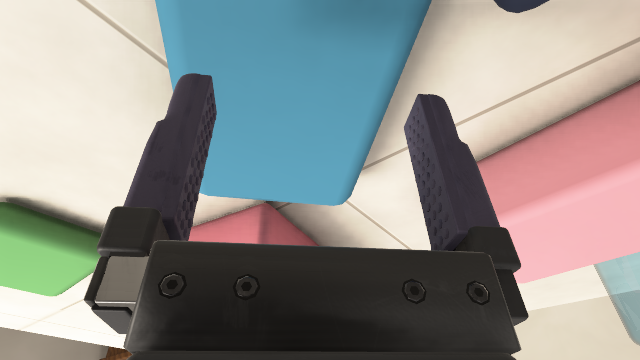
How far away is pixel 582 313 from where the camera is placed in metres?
1.674

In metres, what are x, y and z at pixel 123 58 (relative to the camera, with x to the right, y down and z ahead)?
(-0.113, -0.070, 0.207)

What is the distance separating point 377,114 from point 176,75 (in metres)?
0.106

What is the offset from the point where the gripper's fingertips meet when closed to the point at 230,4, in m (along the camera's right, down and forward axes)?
(-0.035, -0.045, 0.020)

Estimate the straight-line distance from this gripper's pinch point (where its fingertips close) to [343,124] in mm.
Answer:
77

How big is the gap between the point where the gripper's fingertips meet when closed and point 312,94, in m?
0.060

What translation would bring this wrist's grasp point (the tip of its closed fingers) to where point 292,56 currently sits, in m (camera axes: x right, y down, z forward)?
(-0.011, -0.030, 0.040)

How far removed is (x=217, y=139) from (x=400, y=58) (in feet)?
0.364

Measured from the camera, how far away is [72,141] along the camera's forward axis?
0.261 m

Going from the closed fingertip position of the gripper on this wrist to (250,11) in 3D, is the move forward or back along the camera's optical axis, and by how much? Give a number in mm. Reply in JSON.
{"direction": "forward", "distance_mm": 23}

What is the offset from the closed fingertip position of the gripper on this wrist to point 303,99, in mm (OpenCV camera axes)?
(-7, -15, 60)

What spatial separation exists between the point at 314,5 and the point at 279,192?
13.6 centimetres

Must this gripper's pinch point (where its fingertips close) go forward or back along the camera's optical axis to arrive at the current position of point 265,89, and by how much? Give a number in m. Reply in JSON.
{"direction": "forward", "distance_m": 0.055}

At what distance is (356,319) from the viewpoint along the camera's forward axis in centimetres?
6.4

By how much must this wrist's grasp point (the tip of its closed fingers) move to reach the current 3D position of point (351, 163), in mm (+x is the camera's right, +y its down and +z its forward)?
(22, 17, 103)

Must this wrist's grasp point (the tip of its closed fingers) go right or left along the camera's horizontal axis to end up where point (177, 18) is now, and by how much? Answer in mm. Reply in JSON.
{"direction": "left", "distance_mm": 59}

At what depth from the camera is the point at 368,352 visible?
0.062m

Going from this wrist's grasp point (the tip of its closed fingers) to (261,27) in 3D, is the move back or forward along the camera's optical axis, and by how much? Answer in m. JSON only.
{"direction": "forward", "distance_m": 0.028}

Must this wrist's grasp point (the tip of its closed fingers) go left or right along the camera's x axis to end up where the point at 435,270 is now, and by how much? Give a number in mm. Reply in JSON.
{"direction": "right", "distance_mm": 25}

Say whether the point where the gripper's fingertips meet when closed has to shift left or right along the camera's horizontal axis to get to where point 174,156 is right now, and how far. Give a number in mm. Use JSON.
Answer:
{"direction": "left", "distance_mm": 36}
